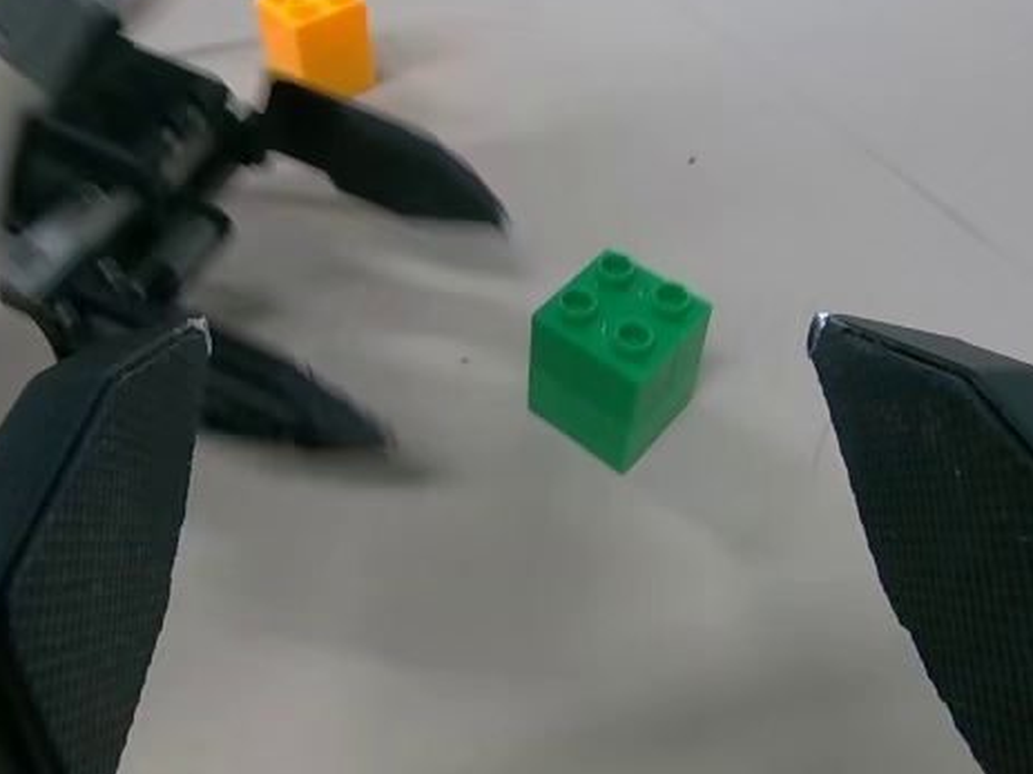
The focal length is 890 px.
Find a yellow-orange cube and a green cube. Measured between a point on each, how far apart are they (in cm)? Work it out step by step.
Yellow-orange cube: at (311, 12), depth ~ 30.5 cm
Green cube: at (619, 340), depth ~ 19.5 cm
Gap across the image ~ 13.1 cm
Depth gap = 30.5 - 19.5 = 11.0 cm
Straight-line distance = sqrt(gap across the image**2 + depth gap**2) = sqrt(13.1**2 + 11.0**2) = 17.1 cm
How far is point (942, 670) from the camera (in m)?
0.078
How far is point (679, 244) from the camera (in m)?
0.262
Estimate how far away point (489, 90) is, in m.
0.328
